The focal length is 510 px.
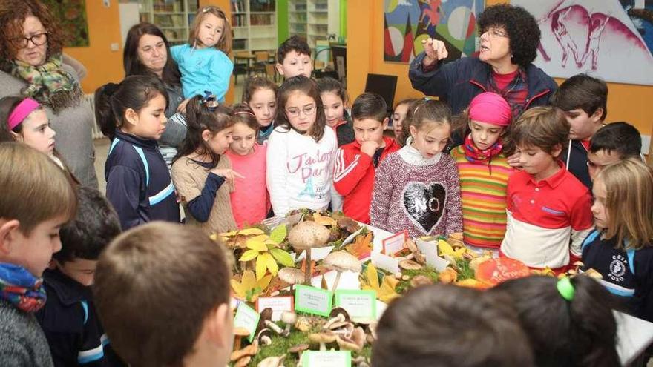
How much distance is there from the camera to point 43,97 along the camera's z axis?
246 centimetres

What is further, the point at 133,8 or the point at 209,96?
the point at 133,8

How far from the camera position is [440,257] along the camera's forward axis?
1.94 meters

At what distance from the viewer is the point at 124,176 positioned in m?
2.17

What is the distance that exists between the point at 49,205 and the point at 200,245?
0.41 meters

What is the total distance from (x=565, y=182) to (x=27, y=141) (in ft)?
7.47

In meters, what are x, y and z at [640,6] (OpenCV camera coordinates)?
(2.35, -1.33, 3.84)

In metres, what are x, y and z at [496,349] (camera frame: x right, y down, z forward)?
(0.23, 0.22, 0.68)

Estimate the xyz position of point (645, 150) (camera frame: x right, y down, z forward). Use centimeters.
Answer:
(252, -26, 405)

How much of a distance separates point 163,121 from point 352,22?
434 cm

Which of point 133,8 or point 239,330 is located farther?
point 133,8

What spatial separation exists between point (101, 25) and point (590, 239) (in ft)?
23.9

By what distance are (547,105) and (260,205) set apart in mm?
1532

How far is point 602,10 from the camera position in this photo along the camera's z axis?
159 inches

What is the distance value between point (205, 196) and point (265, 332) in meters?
1.02

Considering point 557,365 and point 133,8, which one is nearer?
point 557,365

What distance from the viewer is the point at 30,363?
42.1 inches

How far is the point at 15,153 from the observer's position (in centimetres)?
112

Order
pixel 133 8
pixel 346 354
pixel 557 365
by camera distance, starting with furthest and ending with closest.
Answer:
pixel 133 8, pixel 346 354, pixel 557 365

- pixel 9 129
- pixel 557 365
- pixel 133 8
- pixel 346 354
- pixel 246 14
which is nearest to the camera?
pixel 557 365

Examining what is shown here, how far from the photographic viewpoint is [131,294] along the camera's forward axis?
91cm

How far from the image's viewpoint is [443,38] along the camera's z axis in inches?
211

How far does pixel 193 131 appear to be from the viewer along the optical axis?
8.39 ft
